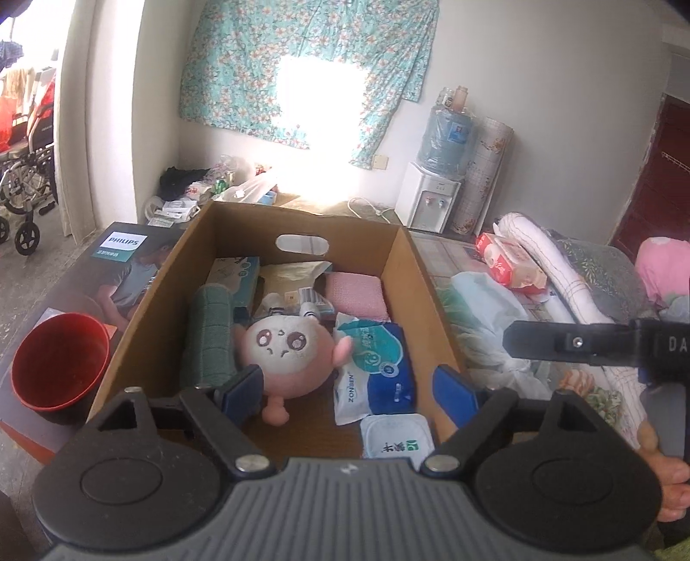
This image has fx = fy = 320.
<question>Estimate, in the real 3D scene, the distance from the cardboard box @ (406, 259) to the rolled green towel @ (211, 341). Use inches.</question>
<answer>About 10.5 inches apart.</answer>
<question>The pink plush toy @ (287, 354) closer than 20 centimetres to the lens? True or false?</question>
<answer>False.</answer>
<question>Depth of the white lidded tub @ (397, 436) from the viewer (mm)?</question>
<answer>Somewhere near 258 millimetres.</answer>
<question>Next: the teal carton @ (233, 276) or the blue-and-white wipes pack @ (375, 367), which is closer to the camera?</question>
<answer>The blue-and-white wipes pack, by the look of it.</answer>
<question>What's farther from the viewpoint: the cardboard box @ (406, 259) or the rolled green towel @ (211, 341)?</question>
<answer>The cardboard box, I'd say.</answer>
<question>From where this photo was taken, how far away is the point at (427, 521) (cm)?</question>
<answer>It's about 4.4 centimetres away.</answer>
